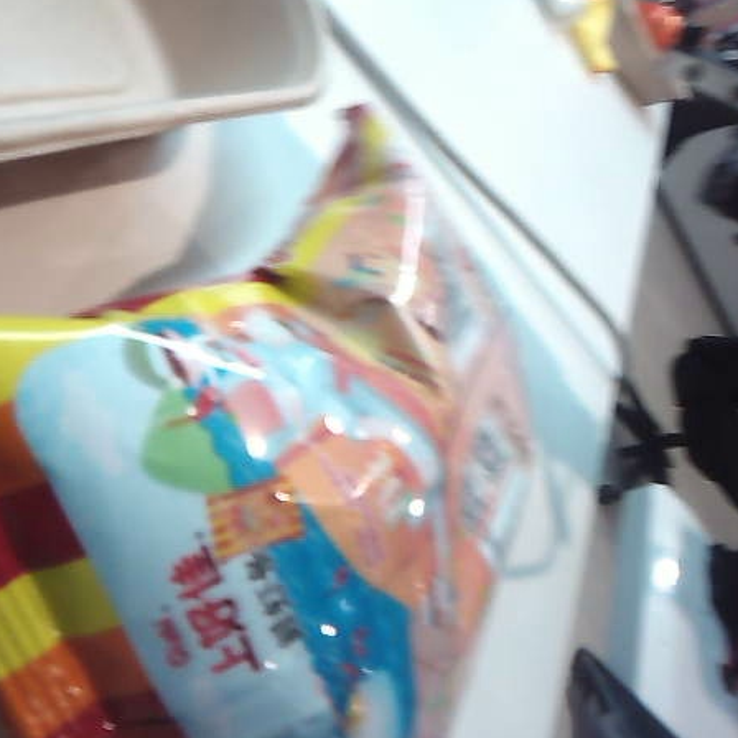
Q: What two moves in the plane perpendicular to the gripper's axis would put the TCP in line with the box near (51, 60), in cm? No need to be exact. Positive means left and up.
A: [7, 6]
Q: How far forward until the jaws are level with the box near (51, 60), in cm? No need to be exact.
A: 15
